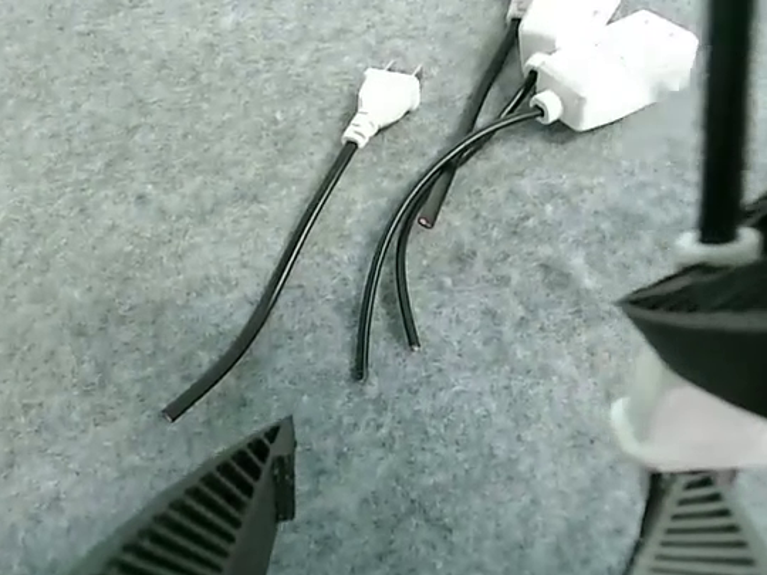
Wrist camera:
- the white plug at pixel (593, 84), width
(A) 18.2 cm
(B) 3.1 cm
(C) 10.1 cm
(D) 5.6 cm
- (B) 3.1 cm
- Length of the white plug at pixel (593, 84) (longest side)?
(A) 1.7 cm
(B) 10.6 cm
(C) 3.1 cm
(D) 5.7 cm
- (D) 5.7 cm
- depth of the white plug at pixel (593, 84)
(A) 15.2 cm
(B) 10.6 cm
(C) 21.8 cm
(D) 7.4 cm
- (C) 21.8 cm
